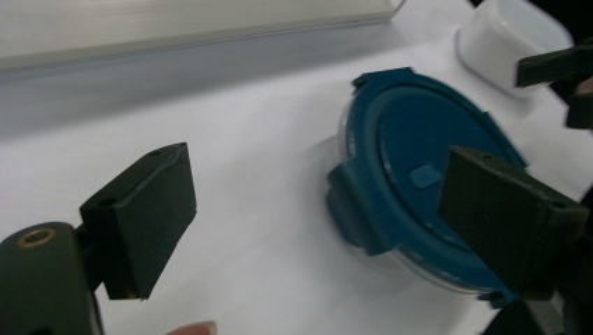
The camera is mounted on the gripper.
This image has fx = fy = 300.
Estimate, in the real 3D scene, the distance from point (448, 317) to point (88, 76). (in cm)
I'd say 30 centimeters.
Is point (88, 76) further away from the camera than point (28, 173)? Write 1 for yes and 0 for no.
1
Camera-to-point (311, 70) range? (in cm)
Looks like 28 centimeters.
